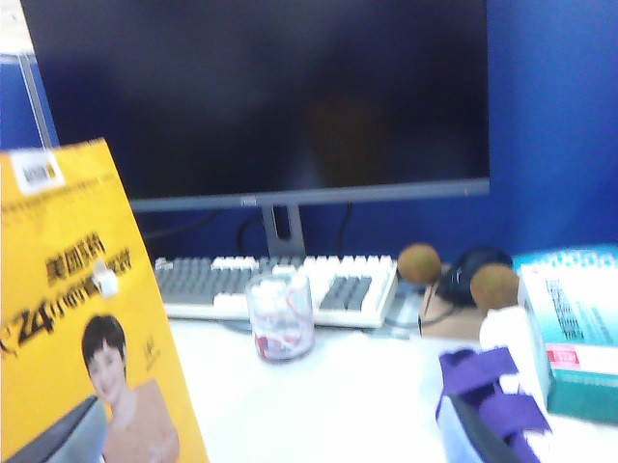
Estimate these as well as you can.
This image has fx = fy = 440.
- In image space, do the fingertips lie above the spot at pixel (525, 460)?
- yes
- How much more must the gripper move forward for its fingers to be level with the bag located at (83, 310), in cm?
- around 10.4 cm
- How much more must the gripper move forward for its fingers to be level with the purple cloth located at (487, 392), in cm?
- around 17.9 cm
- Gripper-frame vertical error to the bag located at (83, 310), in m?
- 0.069 m down
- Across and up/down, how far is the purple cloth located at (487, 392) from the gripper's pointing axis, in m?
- 0.146 m to the right / 0.219 m down
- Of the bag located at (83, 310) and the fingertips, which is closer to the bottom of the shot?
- the fingertips
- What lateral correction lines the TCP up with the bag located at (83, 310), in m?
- 0.109 m to the left
